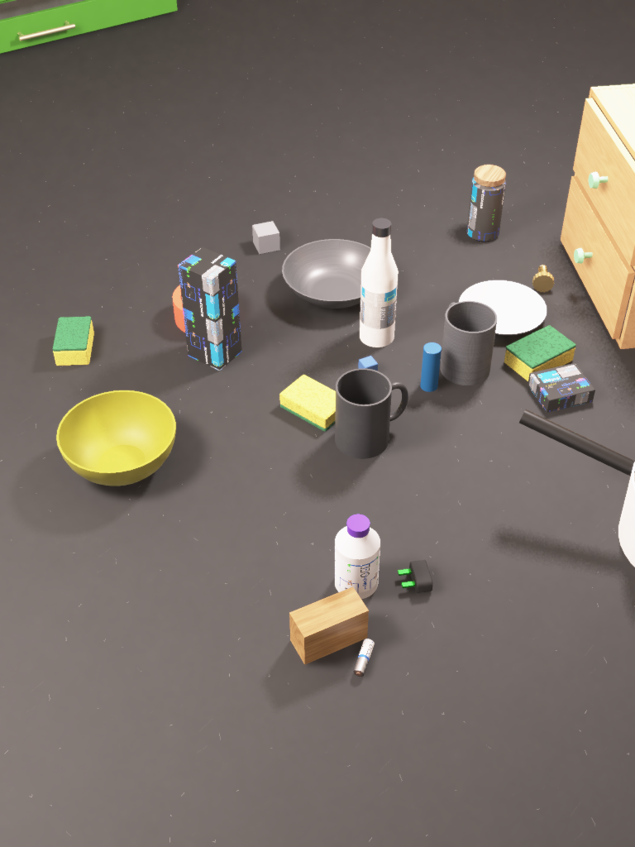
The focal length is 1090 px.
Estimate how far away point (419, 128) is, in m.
2.42
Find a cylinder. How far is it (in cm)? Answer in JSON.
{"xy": [431, 366], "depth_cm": 175.3}
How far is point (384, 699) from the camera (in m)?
1.38
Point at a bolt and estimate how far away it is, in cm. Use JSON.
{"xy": [542, 279], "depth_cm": 196.6}
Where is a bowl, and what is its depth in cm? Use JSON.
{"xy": [116, 437], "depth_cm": 170.6}
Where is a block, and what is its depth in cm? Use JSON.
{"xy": [328, 625], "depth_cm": 138.5}
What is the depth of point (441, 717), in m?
1.36
